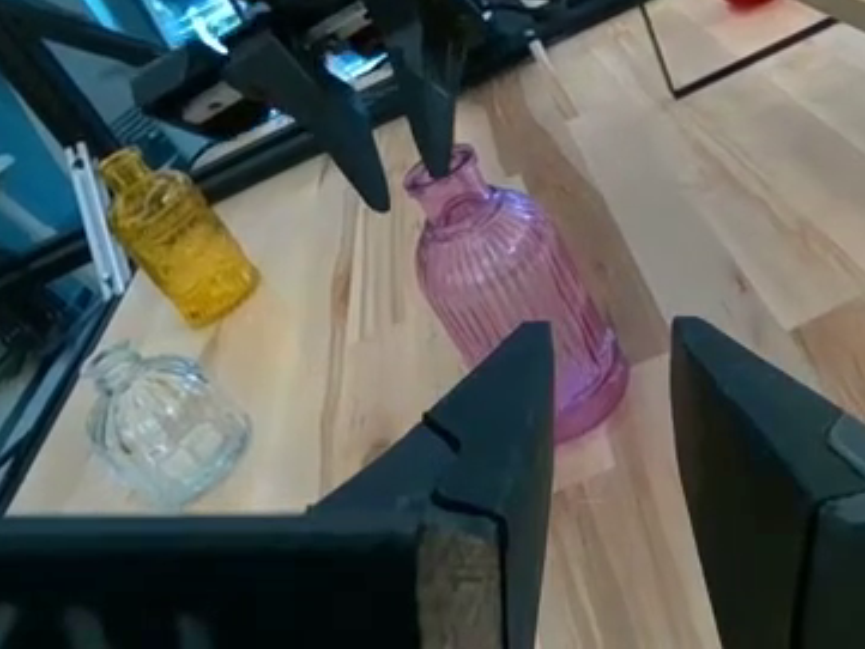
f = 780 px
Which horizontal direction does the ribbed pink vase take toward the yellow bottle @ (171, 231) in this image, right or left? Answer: left
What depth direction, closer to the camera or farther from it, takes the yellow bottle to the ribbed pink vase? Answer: closer
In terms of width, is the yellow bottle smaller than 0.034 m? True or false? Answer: false
